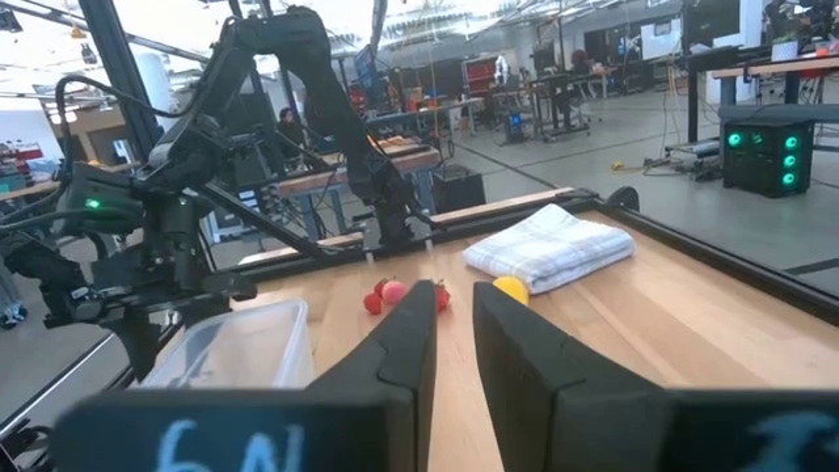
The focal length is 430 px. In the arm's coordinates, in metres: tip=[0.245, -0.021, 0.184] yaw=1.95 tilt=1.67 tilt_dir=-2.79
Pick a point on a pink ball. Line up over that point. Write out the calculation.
Pink ball: pixel (391, 287)
Going straight down, the gripper lands: below the image
Error right in the image: about -0.076 m
Error up in the image: about 0.412 m
Image right, in the arm's axes = (cos(yaw), sin(yaw)) = (cos(1.95), sin(1.95)) = (-0.370, 0.929)
Image up, in the arm's axes = (-sin(yaw), cos(yaw)) = (-0.929, -0.370)
Move = error right * image right + error up * image up = -0.076 * (-0.370, 0.929) + 0.412 * (-0.929, -0.370) = (-0.355, -0.223) m
Target = tip + move = (0.245, -0.021) + (-0.355, -0.223) = (-0.110, -0.244) m
Length of the move = sqrt((-0.355)^2 + (-0.223)^2) = 0.419 m
Lined up before the move (within 0.02 m)? 0.419 >= 0.02, so no
